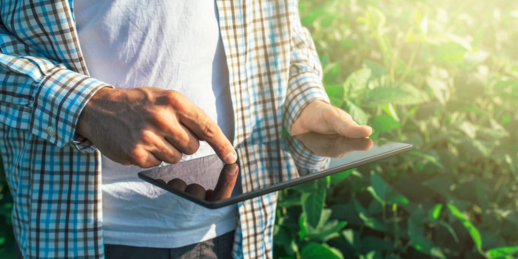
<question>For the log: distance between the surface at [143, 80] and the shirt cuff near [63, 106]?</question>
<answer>roughly 125 millimetres</answer>
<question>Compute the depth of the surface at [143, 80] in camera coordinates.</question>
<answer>roughly 689 millimetres</answer>
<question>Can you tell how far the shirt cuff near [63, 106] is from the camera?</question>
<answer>roughly 592 millimetres</answer>
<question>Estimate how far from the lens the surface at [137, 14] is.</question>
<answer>roughly 669 millimetres</answer>
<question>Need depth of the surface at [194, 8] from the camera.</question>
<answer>roughly 692 millimetres</answer>
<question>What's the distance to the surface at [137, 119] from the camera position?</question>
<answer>roughly 560 millimetres</answer>
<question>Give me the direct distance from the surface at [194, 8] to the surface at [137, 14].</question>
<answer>roughly 73 millimetres</answer>
